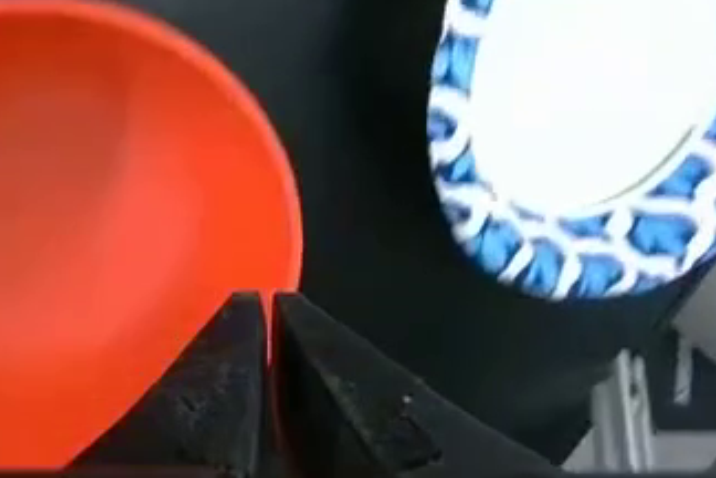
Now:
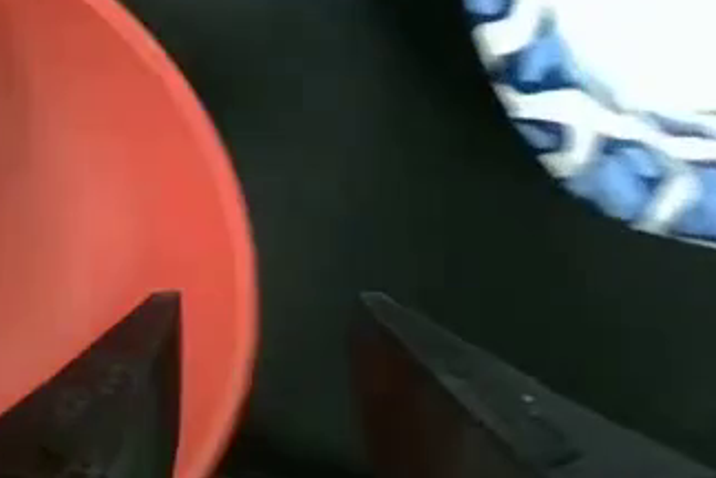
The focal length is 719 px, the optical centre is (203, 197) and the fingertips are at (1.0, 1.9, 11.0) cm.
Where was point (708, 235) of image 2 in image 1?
[535, 289]
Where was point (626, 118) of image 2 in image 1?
[499, 204]
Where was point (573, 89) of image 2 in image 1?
[477, 184]
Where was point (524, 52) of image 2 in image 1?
[454, 159]
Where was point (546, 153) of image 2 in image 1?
[457, 226]
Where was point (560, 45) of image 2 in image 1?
[472, 155]
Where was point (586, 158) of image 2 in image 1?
[479, 230]
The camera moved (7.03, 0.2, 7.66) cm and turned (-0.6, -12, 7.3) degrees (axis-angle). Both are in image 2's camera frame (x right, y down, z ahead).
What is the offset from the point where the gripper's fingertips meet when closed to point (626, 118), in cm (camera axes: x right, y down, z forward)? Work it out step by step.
Same point in image 1: (499, 204)
Lens distortion: small
Corrected for the turn = (499, 204) rotated by (0.6, 12, -7.3) degrees = (692, 144)
Disparity in x = 692 - 626 = 66 px
Pixels from centre = 692 - 203 = 489 px
Depth = (focal length * move right - pixels from centre * move ahead) / disparity = (719 * 7.03 - 489 * 7.66) / 66 = (5054.57 - 3745.74) / 66 = 1308.83 / 66 = 19.8 cm
Right of the camera = (x - centre x) * depth / focal length = (626 - 203) * 19.8 / 719 = 11.6 cm
Down from the camera = (y - centre y) * depth / focal length = (118 - 197) * 19.8 / 719 = -2.2 cm
From the fingertips = (right, down, depth) - fingertips = (11.6, -2.2, 19.8) - (1.0, 1.9, 11.0) = (10.6, -4.1, 8.8) cm
Between the fingers? no
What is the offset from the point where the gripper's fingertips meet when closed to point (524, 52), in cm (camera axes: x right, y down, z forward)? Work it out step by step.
Same point in image 1: (454, 159)
Lens distortion: small
Corrected for the turn = (454, 159) rotated by (0.6, 12, -7.3) degrees = (631, 102)
Disparity in x = 631 - 524 = 107 px
Pixels from centre = 631 - 203 = 428 px
Depth = (focal length * move right - pixels from centre * move ahead) / disparity = (719 * 7.03 - 428 * 7.66) / 107 = (5054.57 - 3278.48) / 107 = 1776.09 / 107 = 16.6 cm
Right of the camera = (x - centre x) * depth / focal length = (524 - 203) * 16.6 / 719 = 7.4 cm
Down from the camera = (y - centre y) * depth / focal length = (52 - 197) * 16.6 / 719 = -3.3 cm
From the fingertips = (right, down, depth) - fingertips = (7.4, -3.3, 16.6) - (1.0, 1.9, 11.0) = (6.4, -5.2, 5.6) cm
Between the fingers? no
